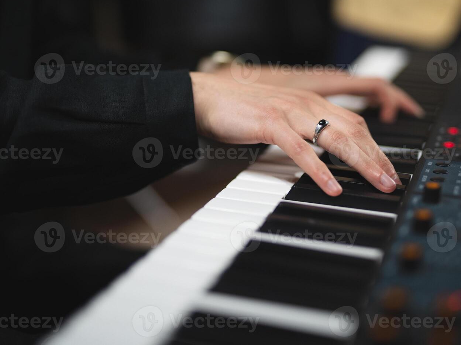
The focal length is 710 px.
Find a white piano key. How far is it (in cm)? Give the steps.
Position in the image: (269, 313)
Edges: (198, 300), (336, 335)
Size in pixels = √((336 − 198)² + (335 − 300)²) = 142 px
Real size ≈ 8.0 cm
Distance from the camera = focal length × real size / size in pixels = 710 × 8.0 / 142 = 40.0 cm
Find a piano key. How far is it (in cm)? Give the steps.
Position in the image: (300, 272)
Edges: (223, 274), (373, 274)
Size in pixels = 373 − 223 = 150 px
Real size ≈ 8.9 cm
Distance from the camera = focal length × real size / size in pixels = 710 × 8.9 / 150 = 42.1 cm
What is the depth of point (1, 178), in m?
0.531
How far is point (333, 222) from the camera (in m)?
0.474
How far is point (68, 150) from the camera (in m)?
0.540
